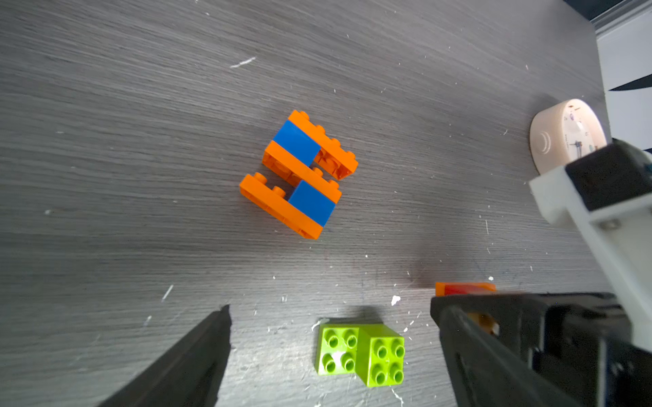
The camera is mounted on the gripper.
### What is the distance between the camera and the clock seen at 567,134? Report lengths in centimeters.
32.5 centimeters

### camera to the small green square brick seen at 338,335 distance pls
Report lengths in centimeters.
18.3 centimeters

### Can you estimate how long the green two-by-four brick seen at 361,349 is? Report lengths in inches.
2.7 inches

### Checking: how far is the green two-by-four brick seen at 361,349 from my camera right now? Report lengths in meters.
0.180 meters

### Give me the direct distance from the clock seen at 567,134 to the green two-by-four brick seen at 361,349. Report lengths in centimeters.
40.0 centimeters

